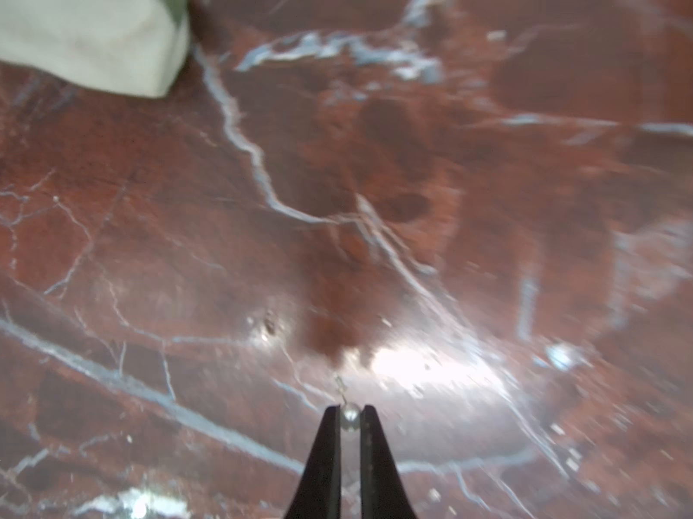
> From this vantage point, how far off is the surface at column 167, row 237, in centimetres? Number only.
10
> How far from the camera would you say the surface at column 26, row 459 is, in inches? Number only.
5
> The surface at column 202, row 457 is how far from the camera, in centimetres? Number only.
13
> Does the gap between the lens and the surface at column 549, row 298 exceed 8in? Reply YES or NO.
NO
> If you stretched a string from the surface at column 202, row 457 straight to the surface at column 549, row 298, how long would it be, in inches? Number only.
6
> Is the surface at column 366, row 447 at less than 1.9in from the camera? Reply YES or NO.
NO
